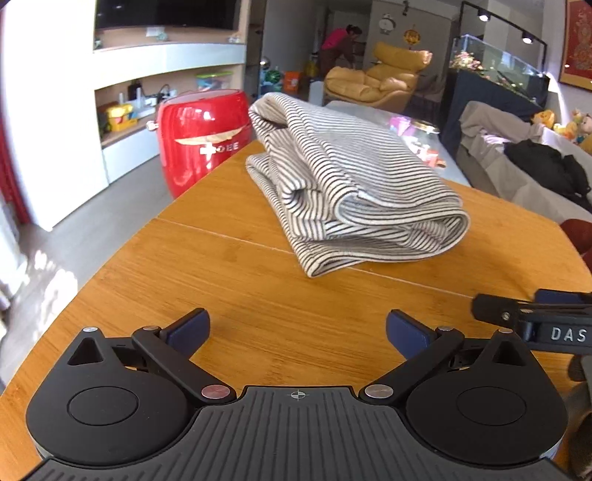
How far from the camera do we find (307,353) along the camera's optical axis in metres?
0.15

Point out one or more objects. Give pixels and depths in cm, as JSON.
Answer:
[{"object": "folded striped garment", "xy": [355, 185], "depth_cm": 16.6}, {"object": "wooden table", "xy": [229, 281], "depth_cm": 19.1}]

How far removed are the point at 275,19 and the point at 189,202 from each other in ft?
13.00

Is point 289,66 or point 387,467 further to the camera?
point 289,66

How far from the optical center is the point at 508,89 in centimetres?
159.1

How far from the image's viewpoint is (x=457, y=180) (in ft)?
2.40

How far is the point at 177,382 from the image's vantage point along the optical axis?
0.07 meters

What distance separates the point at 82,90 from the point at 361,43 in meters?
5.77

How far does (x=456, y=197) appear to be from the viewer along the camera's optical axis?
21.7 centimetres

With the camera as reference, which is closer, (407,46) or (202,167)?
(202,167)

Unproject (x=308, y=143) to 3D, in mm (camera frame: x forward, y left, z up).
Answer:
(193, -8, 74)

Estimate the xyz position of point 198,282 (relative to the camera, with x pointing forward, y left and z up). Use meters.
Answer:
(0.186, 0.070, -0.027)

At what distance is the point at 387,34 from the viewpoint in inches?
172.08

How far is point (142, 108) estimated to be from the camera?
1.54m

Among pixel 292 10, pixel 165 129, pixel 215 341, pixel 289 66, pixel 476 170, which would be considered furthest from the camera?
pixel 289 66

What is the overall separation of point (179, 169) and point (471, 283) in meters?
0.65

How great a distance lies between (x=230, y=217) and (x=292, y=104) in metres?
0.12

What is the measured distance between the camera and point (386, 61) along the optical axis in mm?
2247
